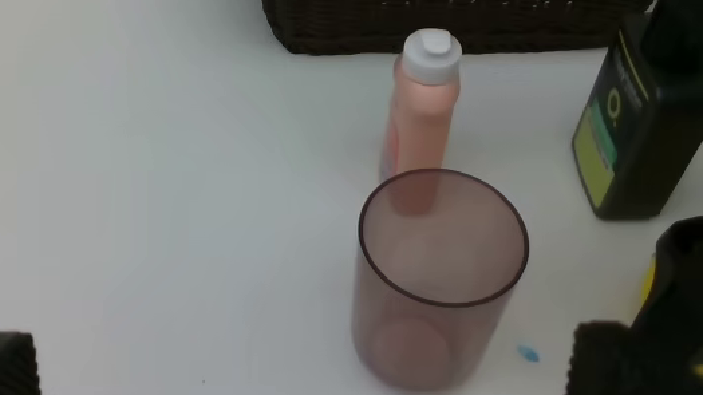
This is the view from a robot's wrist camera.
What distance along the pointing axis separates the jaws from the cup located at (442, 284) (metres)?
0.224 metres

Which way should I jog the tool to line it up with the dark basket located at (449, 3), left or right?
right

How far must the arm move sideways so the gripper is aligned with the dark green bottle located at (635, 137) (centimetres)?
17.5 centimetres to the right

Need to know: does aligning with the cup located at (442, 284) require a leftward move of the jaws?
no

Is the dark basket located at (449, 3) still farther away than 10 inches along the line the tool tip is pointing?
yes

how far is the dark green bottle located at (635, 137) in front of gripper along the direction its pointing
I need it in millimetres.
277 millimetres

